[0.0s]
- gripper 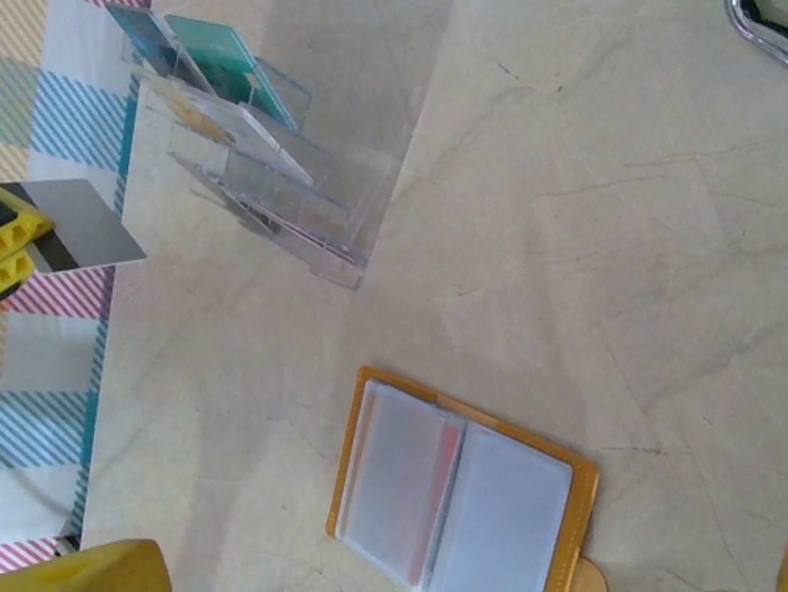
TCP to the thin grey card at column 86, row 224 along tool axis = 0.272 m.
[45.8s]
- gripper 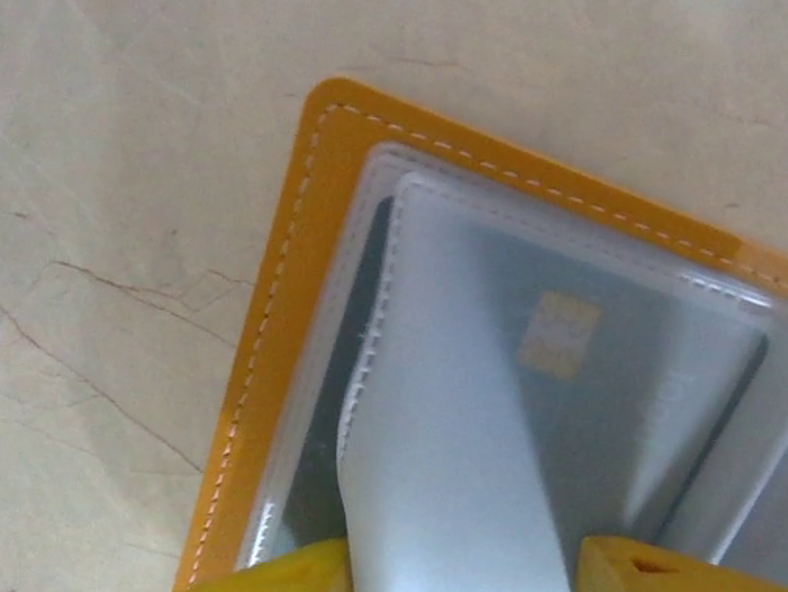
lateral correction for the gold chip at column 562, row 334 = Right.
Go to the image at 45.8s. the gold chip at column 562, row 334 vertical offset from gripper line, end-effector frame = Up: 0.038 m.
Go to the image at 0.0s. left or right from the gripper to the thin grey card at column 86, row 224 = Left.
